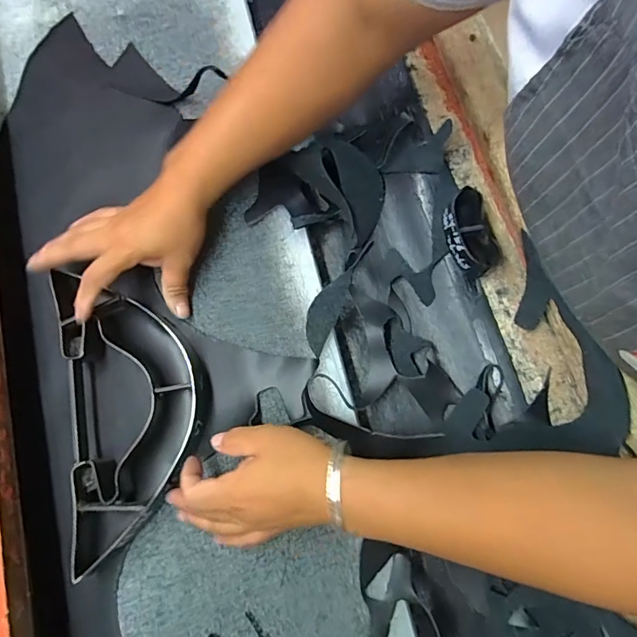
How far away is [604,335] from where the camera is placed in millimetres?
260

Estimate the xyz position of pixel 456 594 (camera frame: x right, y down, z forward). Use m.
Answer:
(0.118, 0.236, 0.388)

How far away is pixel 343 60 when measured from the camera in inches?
13.81

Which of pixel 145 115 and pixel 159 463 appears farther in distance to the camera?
pixel 145 115

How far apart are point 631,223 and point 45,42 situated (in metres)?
0.633

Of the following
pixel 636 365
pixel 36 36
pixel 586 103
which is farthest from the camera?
pixel 36 36

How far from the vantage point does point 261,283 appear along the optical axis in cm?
43.8

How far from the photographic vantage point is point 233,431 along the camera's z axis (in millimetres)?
367

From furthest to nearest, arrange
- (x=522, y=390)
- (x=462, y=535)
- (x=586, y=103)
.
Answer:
(x=522, y=390) > (x=462, y=535) > (x=586, y=103)

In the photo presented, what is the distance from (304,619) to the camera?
373 mm

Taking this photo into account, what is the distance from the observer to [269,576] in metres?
0.383

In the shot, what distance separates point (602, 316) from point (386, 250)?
238 millimetres

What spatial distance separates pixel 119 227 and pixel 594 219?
355mm

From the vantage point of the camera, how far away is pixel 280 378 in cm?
41.3

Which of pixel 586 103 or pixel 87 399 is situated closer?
pixel 586 103

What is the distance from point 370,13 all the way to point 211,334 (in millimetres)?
294

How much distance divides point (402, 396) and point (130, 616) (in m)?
0.305

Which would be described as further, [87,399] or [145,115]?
[145,115]

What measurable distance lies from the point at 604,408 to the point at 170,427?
36.8 cm

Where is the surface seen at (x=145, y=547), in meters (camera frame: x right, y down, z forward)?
(-0.152, 0.202, 0.401)

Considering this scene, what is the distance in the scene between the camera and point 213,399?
1.366 feet

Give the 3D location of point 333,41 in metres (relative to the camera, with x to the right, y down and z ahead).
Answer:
(0.011, -0.208, 0.341)

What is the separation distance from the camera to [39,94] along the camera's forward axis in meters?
0.510
